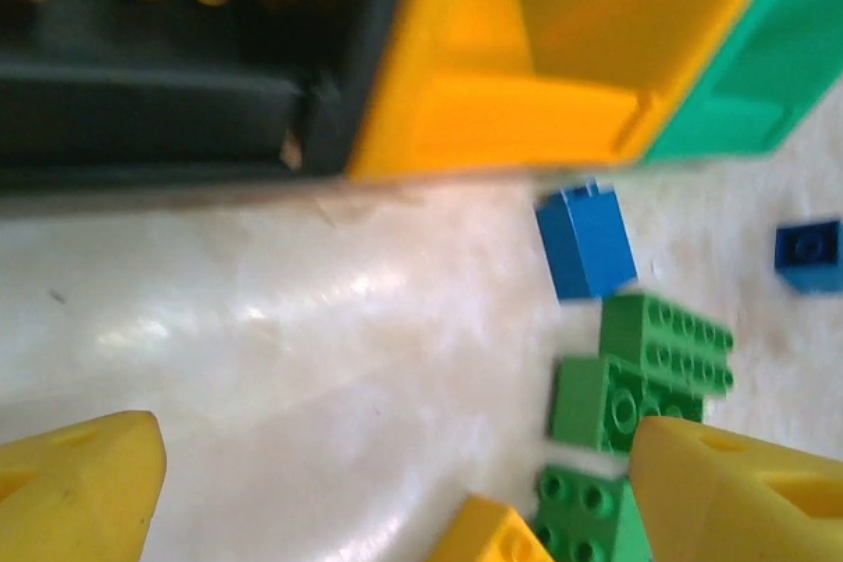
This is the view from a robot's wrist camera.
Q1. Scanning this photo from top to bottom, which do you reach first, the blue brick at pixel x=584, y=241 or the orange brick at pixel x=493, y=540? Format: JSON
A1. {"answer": "the blue brick"}

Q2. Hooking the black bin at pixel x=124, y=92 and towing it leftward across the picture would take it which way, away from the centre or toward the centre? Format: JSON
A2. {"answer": "away from the centre"}

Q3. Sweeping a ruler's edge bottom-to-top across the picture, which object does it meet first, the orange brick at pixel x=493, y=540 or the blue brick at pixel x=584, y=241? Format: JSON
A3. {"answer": "the orange brick"}

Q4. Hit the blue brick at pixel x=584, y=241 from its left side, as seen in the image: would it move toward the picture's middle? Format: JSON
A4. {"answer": "no"}

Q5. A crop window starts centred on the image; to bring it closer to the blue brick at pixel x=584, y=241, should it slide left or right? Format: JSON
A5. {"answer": "right"}

